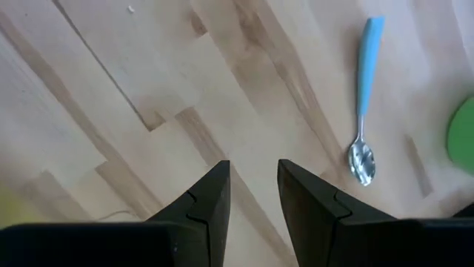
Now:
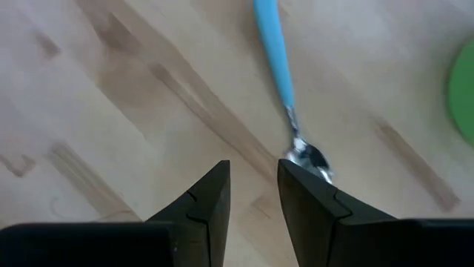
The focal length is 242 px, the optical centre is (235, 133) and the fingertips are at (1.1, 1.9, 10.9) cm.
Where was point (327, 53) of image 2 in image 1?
[393, 82]
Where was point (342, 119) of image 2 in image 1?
[388, 130]
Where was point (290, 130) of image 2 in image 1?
[356, 130]
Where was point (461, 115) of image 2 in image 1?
[455, 144]
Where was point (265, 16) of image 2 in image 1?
[368, 47]
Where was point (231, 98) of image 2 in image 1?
[325, 100]
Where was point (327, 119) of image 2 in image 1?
[380, 128]
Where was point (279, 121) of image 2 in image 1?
[350, 122]
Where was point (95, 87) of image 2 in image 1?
[229, 71]
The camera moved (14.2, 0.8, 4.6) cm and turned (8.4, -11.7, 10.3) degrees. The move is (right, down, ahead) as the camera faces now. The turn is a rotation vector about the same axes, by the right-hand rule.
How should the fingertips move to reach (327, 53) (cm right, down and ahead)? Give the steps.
In image 1: (393, 82)
Lens distortion: small
With the camera's turn undone = (393, 82) rotated by (-8.4, 11.7, -10.3) degrees = (457, 77)
Parallax in x = 457 - 327 = 130 px
Pixels from centre = 457 - 235 = 222 px
Depth = (focal length · move right - pixels from centre · move ahead) / parallax = (242 · 14.2 - 222 · 4.6) / 130 = (3436.4 - 1021.2) / 130 = 2415.2 / 130 = 18.6 cm
Right of the camera = (x - centre x) · depth / focal length = (327 - 235) · 18.6 / 242 = 7.1 cm
Down from the camera = (y - centre y) · depth / focal length = (53 - 133) · 18.6 / 242 = -6.1 cm
Offset = (right, down, depth) - fingertips = (7.1, -6.1, 18.6) - (1.1, 1.9, 10.9) = (6.0, -8.0, 7.7) cm
Between the fingers? no
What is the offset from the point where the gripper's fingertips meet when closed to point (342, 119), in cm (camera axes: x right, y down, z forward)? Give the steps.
In image 1: (388, 130)
Lens distortion: small
With the camera's turn undone = (388, 130) rotated by (-8.4, 11.7, -10.3) degrees = (468, 131)
Parallax in x = 468 - 342 = 126 px
Pixels from centre = 468 - 235 = 233 px
Depth = (focal length · move right - pixels from centre · move ahead) / parallax = (242 · 14.2 - 233 · 4.6) / 126 = (3436.4 - 1071.8) / 126 = 2364.6 / 126 = 18.8 cm
Right of the camera = (x - centre x) · depth / focal length = (342 - 235) · 18.8 / 242 = 8.3 cm
Down from the camera = (y - centre y) · depth / focal length = (119 - 133) · 18.8 / 242 = -1.1 cm
Offset = (right, down, depth) - fingertips = (8.3, -1.1, 18.8) - (1.1, 1.9, 10.9) = (7.2, -3.0, 7.9) cm
Between the fingers? no
